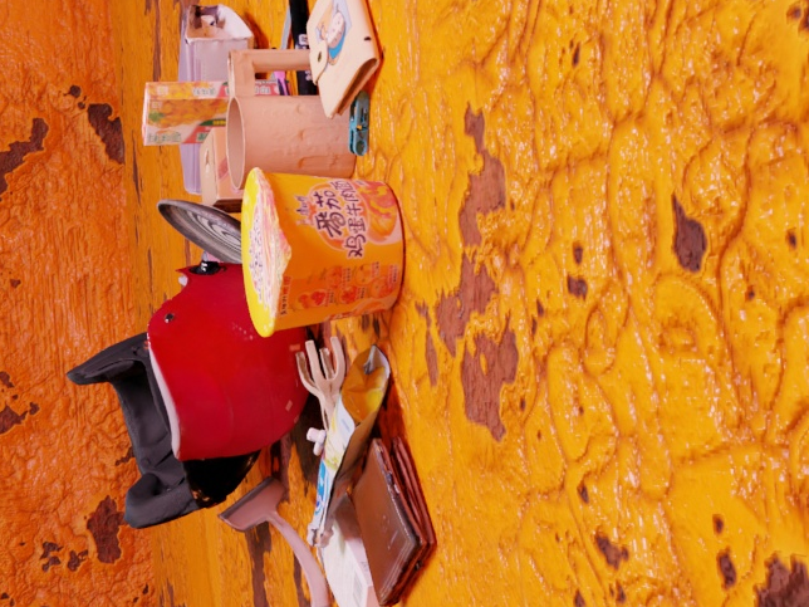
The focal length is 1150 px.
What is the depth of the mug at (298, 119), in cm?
104.0
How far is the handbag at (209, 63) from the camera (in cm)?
140.8
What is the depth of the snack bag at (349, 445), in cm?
101.9
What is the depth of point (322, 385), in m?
1.087
